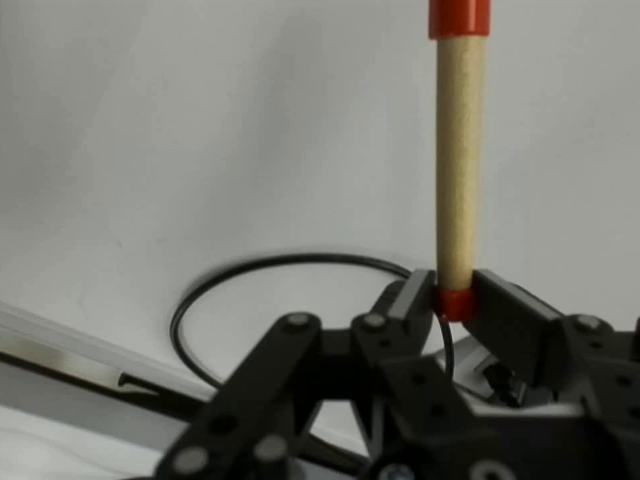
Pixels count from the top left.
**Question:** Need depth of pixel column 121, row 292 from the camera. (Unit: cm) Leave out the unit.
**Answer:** 37.4

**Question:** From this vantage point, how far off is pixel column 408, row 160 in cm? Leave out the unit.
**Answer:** 26.3

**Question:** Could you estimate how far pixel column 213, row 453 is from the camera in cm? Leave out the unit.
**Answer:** 8.5

